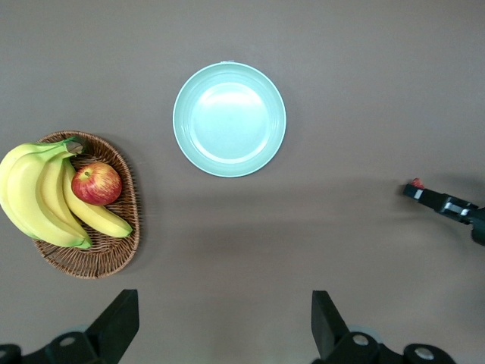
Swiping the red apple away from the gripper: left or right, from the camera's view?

left

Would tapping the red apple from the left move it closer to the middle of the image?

yes

